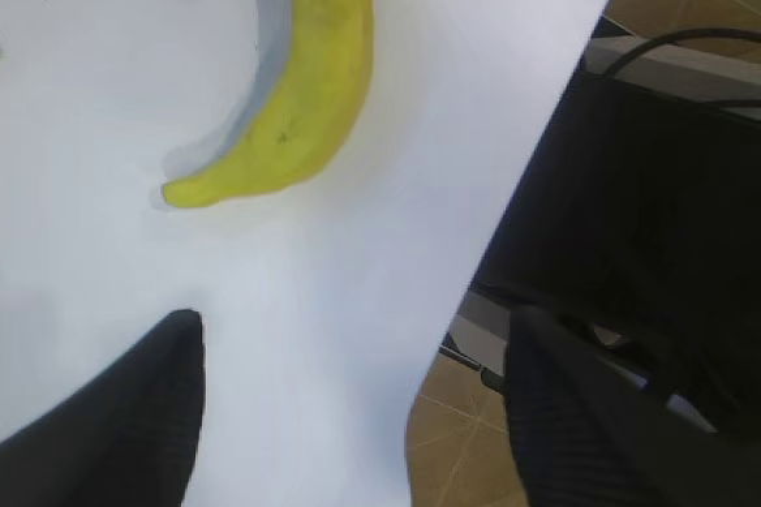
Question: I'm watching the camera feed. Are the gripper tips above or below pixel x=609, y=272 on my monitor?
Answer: Below

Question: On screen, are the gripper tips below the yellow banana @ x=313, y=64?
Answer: Yes

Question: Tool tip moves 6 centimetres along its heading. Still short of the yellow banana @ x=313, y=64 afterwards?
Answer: Yes

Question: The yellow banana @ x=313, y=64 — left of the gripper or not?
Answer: Yes

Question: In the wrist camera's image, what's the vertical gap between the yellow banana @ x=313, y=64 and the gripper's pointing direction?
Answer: Up 2.8 centimetres

